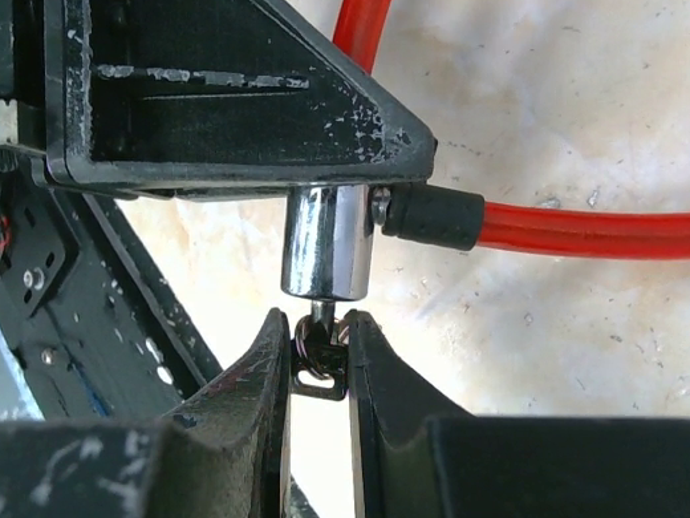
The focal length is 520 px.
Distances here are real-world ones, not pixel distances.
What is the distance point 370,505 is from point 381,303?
0.150 meters

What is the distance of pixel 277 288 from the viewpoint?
24.3cm

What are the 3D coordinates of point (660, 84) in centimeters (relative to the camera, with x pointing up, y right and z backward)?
(5.5, 10.0, -16.2)

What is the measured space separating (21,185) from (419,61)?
27.5 centimetres

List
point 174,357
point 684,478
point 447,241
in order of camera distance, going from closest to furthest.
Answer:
point 684,478 < point 447,241 < point 174,357

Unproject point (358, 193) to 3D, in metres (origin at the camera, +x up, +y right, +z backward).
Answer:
(0.017, 0.004, -0.132)

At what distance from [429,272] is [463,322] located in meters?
0.023

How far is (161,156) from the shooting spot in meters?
0.122

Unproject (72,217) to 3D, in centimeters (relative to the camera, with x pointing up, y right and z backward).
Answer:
(2.6, -17.0, -32.1)

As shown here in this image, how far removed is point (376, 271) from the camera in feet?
0.710

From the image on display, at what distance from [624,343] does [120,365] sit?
0.261 meters

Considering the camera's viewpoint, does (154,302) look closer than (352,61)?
No

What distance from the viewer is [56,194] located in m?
0.328

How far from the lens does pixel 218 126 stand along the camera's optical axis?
12.2 centimetres

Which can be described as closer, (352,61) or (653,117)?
(352,61)

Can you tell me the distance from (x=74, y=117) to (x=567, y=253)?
126 mm

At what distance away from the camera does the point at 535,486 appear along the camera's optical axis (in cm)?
3.2

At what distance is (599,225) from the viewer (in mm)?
141

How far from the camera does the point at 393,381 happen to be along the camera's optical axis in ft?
0.304

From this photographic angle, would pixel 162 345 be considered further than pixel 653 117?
Yes

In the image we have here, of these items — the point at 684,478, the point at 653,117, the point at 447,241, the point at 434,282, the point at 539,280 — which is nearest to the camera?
the point at 684,478

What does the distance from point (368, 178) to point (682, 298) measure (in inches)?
4.39

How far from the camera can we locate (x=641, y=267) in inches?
6.59
